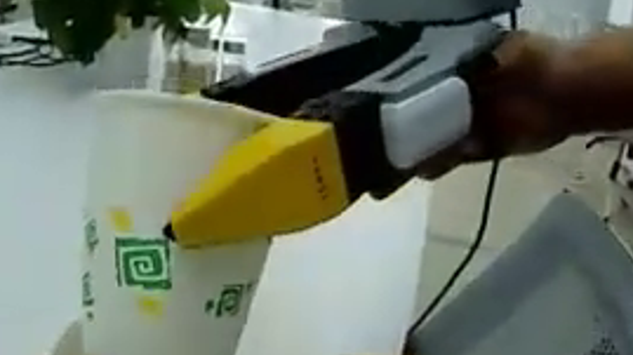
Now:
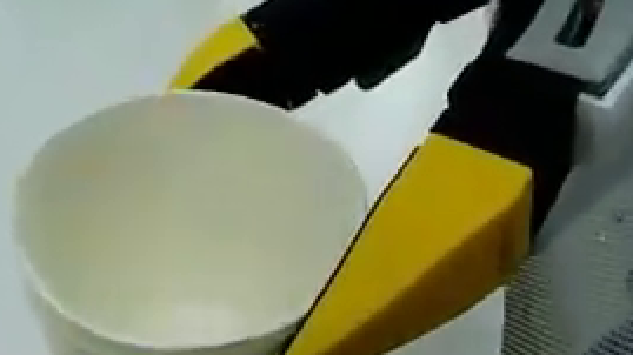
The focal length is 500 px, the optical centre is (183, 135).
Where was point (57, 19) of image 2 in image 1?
[55, 164]
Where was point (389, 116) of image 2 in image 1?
[319, 264]
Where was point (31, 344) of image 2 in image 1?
out of view
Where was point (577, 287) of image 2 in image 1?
out of view
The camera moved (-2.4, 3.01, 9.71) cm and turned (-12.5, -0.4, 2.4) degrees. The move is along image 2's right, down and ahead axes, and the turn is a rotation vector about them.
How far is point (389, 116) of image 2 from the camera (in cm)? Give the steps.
Same point in image 1: (319, 264)
Lens distortion: too large to triangulate
Estimated depth: about 35.2 cm
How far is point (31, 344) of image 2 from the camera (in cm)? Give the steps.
Same point in image 1: out of view, so can't triangulate
Estimated depth: about 19.4 cm
